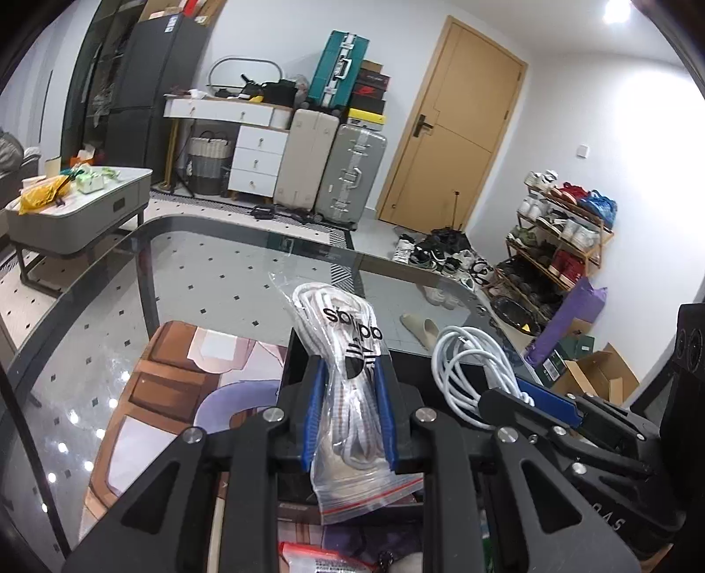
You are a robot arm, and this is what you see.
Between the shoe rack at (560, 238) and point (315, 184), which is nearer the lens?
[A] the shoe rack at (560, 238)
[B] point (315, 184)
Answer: A
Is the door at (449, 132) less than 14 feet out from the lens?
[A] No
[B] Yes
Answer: B
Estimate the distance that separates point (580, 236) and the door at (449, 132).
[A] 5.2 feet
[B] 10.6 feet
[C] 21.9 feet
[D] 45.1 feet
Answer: A
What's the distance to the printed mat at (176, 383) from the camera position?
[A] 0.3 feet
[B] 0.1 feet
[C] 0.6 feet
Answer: C
